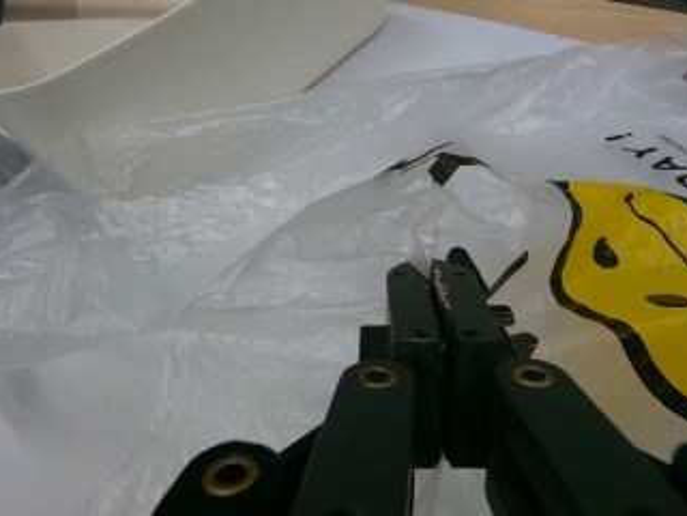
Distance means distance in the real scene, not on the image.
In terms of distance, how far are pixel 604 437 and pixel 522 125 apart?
23.9cm

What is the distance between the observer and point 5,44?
35.1 cm

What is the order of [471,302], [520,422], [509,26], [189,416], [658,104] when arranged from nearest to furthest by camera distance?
[520,422], [471,302], [189,416], [658,104], [509,26]

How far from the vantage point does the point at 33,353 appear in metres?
0.241

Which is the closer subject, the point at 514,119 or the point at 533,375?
the point at 533,375

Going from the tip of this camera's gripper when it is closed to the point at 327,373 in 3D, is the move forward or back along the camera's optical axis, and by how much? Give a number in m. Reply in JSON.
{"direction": "forward", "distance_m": 0.090}

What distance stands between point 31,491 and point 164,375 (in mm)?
65

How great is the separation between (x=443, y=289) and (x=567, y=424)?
41 mm

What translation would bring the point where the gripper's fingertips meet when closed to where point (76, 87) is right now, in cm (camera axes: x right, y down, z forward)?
(-13.6, -8.2, 10.4)

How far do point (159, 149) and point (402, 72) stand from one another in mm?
166

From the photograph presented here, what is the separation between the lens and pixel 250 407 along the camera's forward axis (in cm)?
19.8

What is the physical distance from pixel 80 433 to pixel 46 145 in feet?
0.443

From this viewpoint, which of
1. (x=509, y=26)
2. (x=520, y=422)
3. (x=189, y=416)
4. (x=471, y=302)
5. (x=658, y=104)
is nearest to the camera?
(x=520, y=422)

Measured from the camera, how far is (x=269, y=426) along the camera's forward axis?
0.627 feet

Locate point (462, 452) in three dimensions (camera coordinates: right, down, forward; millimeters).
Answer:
(19, 32, 74)

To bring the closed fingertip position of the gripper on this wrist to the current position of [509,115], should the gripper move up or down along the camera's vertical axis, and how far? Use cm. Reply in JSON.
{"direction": "up", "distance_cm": 9.0}

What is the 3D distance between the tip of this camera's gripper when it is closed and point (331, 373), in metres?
0.101

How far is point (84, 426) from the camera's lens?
212mm

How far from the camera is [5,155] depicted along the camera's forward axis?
14.12 inches

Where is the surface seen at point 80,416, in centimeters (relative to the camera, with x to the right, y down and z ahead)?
(-11.6, 7.0, 21.5)

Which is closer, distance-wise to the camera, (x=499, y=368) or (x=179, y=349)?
(x=499, y=368)

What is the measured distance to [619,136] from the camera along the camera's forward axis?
23.7 centimetres

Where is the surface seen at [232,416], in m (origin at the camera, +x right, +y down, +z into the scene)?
(-0.045, 0.066, 0.198)

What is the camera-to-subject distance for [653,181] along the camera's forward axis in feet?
0.702

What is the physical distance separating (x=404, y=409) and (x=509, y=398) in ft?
0.048

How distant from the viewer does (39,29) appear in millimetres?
363

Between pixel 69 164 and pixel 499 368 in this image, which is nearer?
pixel 499 368
